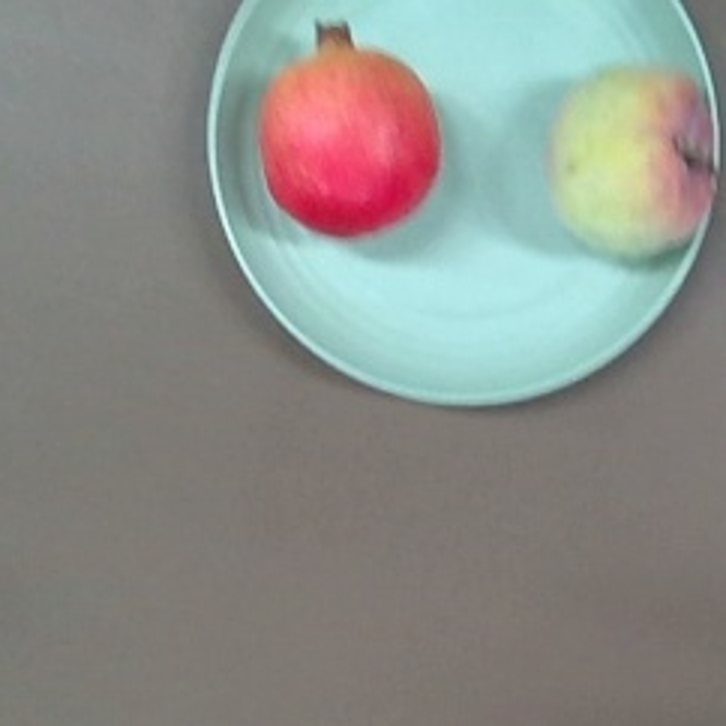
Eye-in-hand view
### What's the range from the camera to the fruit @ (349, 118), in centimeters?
Maybe 46.9 cm.

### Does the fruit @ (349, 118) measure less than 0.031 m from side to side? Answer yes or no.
No.

